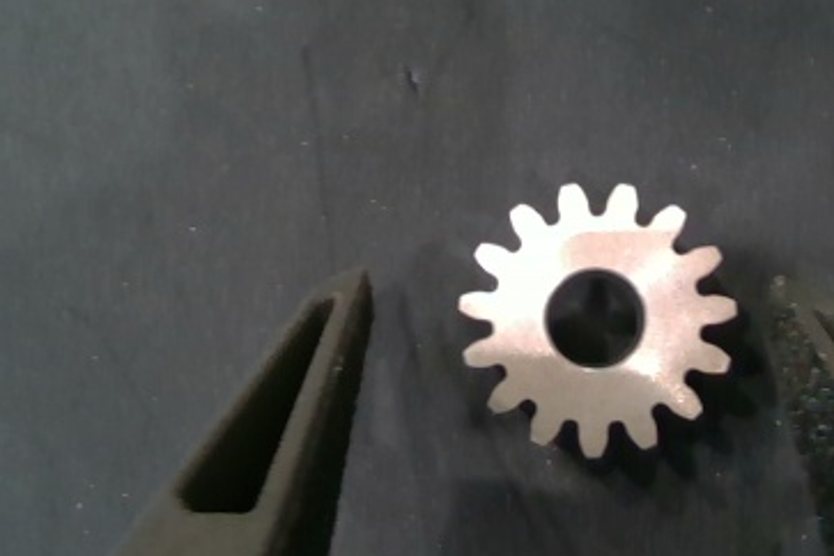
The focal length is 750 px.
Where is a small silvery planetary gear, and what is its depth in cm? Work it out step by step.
Position in the image: (600, 396)
Opposite edges: (483, 320), (727, 320)
Size in the image = 727 - 483 = 244 px
True size ≈ 3.7 cm
Depth = focal length * true size / size in the image = 750 * 3.7 / 244 = 11.4 cm
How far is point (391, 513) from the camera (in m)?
0.143
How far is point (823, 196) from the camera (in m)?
0.135
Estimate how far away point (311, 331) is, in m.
0.108
